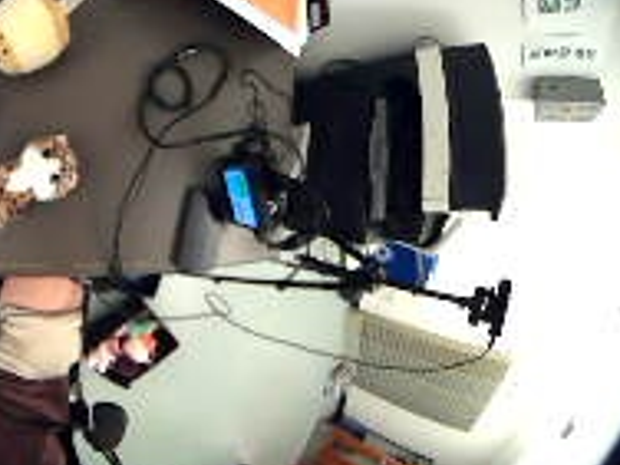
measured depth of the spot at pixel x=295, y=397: 226.1 cm
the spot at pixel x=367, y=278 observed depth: 73.1 cm
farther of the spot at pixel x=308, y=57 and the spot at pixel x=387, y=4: The spot at pixel x=308, y=57
